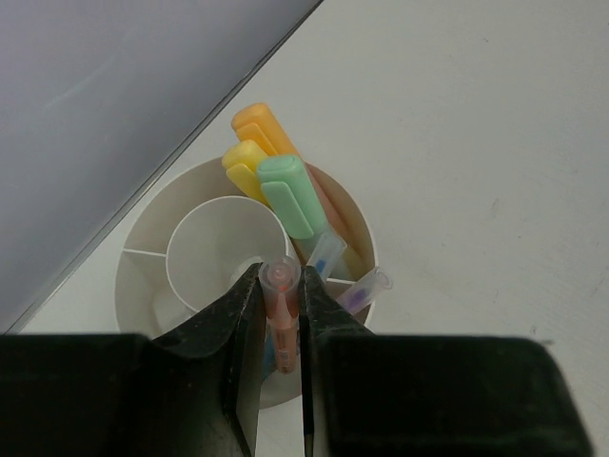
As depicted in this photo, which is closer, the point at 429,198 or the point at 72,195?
the point at 429,198

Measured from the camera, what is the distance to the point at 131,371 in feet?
0.119

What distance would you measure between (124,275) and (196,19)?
0.251 metres

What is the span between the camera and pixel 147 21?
0.990 ft

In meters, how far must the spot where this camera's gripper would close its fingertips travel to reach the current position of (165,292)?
0.111

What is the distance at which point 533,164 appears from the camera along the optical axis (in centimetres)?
30.2

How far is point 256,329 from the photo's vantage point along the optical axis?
0.103 meters

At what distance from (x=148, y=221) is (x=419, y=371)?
0.731ft

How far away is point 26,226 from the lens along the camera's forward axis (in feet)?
1.027

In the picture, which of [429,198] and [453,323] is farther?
[429,198]

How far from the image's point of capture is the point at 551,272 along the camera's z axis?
26.9 centimetres

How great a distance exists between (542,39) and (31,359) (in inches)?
17.54

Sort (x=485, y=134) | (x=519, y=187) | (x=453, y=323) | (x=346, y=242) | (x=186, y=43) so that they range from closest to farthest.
(x=346, y=242), (x=453, y=323), (x=519, y=187), (x=485, y=134), (x=186, y=43)

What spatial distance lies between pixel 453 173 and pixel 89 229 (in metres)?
0.345

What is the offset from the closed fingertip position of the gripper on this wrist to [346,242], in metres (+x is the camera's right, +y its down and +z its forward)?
(0.034, -0.011, 0.064)

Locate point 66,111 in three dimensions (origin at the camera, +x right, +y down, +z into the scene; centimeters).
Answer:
(-18.1, -9.4, 28.9)

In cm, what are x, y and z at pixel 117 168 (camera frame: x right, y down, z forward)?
(-17.3, -6.1, 35.7)

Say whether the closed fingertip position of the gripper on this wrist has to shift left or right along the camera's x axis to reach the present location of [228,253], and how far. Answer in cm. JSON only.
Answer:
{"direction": "left", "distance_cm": 3.3}

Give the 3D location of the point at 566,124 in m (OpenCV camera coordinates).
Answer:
(0.227, -0.091, 0.310)

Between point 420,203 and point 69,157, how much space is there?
294 mm

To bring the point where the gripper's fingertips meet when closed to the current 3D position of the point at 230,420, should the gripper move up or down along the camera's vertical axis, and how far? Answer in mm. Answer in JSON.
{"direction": "down", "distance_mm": 19}

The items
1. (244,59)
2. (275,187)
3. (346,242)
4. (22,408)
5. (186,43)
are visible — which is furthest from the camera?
(244,59)

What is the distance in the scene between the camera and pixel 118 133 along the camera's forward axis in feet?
1.107

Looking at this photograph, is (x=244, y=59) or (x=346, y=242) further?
(x=244, y=59)

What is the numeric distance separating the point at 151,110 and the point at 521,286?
0.349m

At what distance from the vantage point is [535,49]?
34.3 cm

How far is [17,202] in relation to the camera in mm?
297
